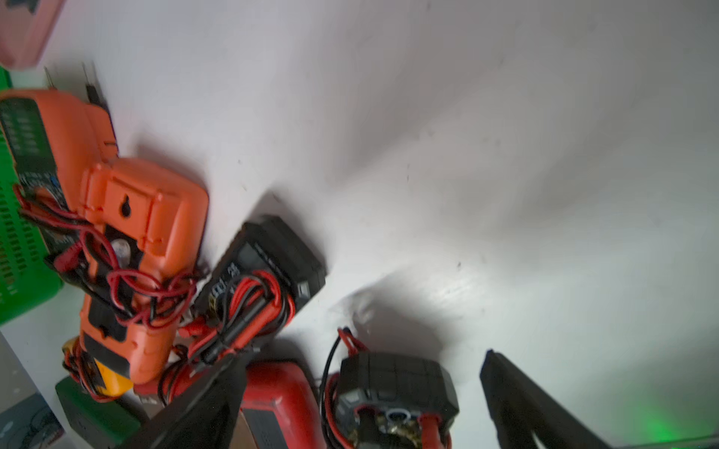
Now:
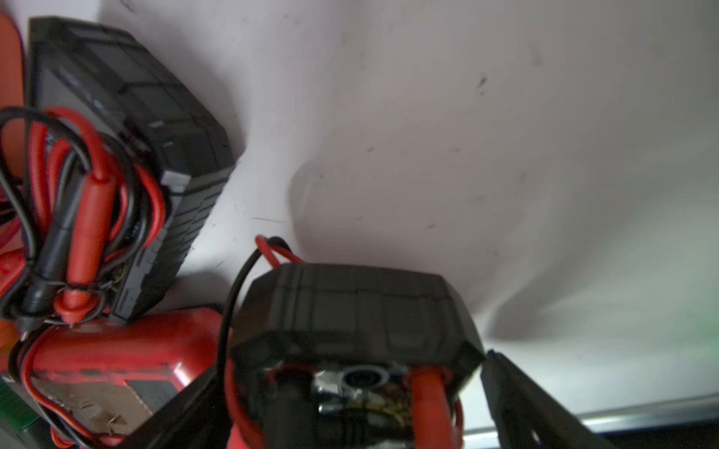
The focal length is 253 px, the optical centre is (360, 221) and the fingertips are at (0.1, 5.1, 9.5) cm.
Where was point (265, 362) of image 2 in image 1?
[350, 404]
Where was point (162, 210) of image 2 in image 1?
[293, 313]
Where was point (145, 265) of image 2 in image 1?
[269, 338]
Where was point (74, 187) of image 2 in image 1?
[255, 301]
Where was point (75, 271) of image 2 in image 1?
[240, 341]
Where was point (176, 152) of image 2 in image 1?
[305, 286]
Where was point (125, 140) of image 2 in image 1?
[282, 280]
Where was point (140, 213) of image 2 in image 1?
[283, 315]
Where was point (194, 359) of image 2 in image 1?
[289, 397]
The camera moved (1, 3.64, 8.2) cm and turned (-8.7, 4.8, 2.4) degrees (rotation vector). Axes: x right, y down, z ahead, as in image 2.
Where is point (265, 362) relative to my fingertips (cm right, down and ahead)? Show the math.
Match in image 1: (350, 404)
Lens distortion: small
Corrected for the turn = (350, 404) rotated by (8.7, -4.8, -2.4) degrees = (337, 352)
Shift in x = 337 − 265 = 72 px
Pixels from centre = 337 − 360 = -23 px
Depth = (focal length × move right − pixels from centre × move ahead) ÷ shift = (253 × 1 − (-23) × 8.2) ÷ 72 = (253 − (-188.6)) ÷ 72 = 441.6 ÷ 72 = 6.1 cm
Right of the camera ≈ -2.3 cm
Down from the camera ≈ 3.2 cm
From the fingertips = (right, down, depth) − fingertips = (-2.3, 3.2, 6.1) − (0.1, 5.1, 9.5) = (-2.4, -1.9, -3.4) cm
Is that point where the fingertips would close? no
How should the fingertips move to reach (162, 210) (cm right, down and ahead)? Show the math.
Match in image 1: (293, 313)
Lens distortion: small
Corrected for the turn = (293, 313) rotated by (8.7, -4.8, -2.4) degrees = (276, 276)
Shift in x = 276 − 162 = 114 px
Pixels from centre = 276 − 360 = -84 px
Depth = (focal length × move right − pixels from centre × move ahead) ÷ shift = (253 × 1 − (-84) × 8.2) ÷ 114 = (253 − (-688.8)) ÷ 114 = 941.8 ÷ 114 = 8.3 cm
Right of the camera = (x − centre x) × depth ÷ focal length = (162 − 360) × 8.3 ÷ 253 = -6.5 cm
Down from the camera = (y − centre y) × depth ÷ focal length = (210 − 221) × 8.3 ÷ 253 = -0.4 cm
From the fingertips = (right, down, depth) − fingertips = (-6.5, -0.4, 8.3) − (0.1, 5.1, 9.5) = (-6.6, -5.5, -1.2) cm
Is that point where the fingertips would close? no
